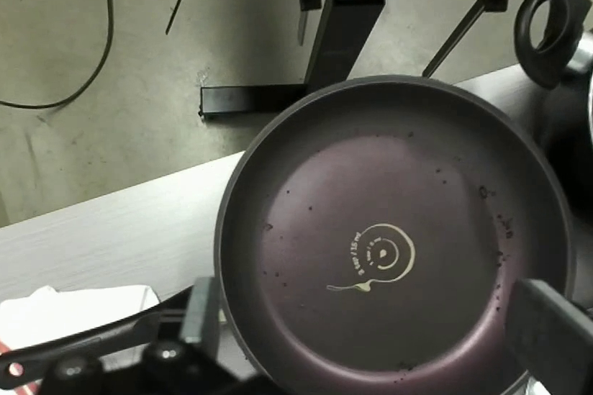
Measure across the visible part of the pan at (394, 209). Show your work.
True size ≈ 30.4 cm
Edge pixels: (214, 249), (570, 241)
Size in pixels = √((570 − 214)² + (249 − 241)²) = 356 px
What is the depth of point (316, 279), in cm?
51.8
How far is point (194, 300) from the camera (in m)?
0.143
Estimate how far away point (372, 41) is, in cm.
142.3
